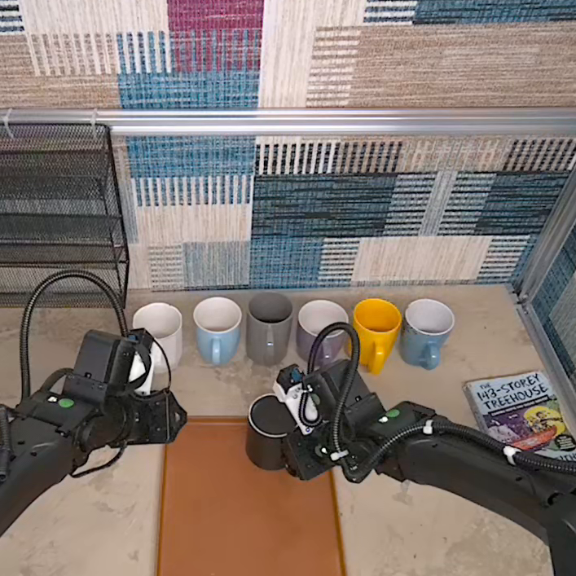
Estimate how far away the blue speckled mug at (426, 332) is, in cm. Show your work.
Edges: (418, 365), (434, 298)
Real size ~ 11.9 cm
Size in pixels = sqrt((434 - 418)**2 + (365 - 298)**2) = 69 px
Focal length ~ 620 px
Depth = focal length * real size / size in pixels = 620 * 11.9 / 69 = 106.9 cm
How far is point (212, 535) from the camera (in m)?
0.915
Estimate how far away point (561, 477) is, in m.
0.513
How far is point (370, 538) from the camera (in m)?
0.917
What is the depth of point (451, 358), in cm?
112.1
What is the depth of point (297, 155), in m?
1.049
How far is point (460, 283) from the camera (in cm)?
127.3
